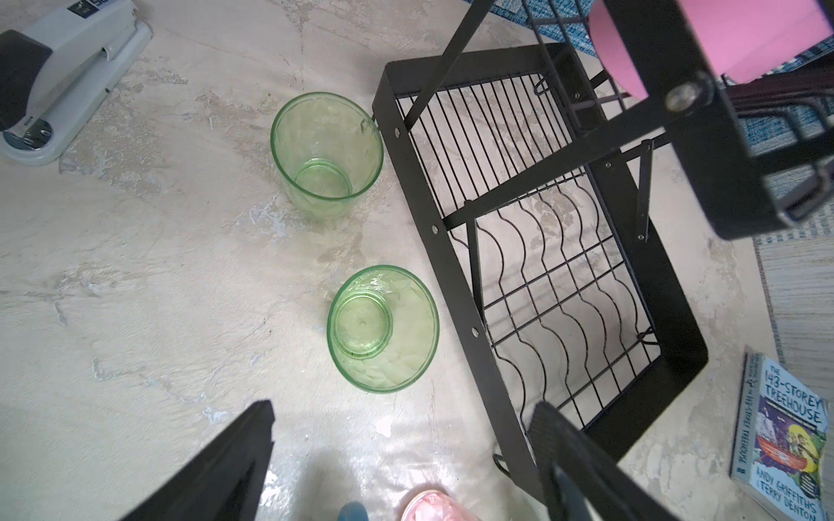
(1) How far must I translate sideways so my jaws align with the stapler at [71, 55]? In cm, please. Round it.
Solution: 25 cm left or so.
(2) Check the distance from my fingertips to the dish rack at [508, 133]. In cm, please. Round it.
Solution: About 38 cm straight-line.
(3) What is the up/down distance the TCP must travel in the tool frame to align with the stapler at [71, 55]? In cm, please. Round it.
Solution: It's 11 cm up.
(4) Give me the range from the camera to the stapler at [71, 55]. In cm, please. Round it.
Solution: Estimated at 22 cm.
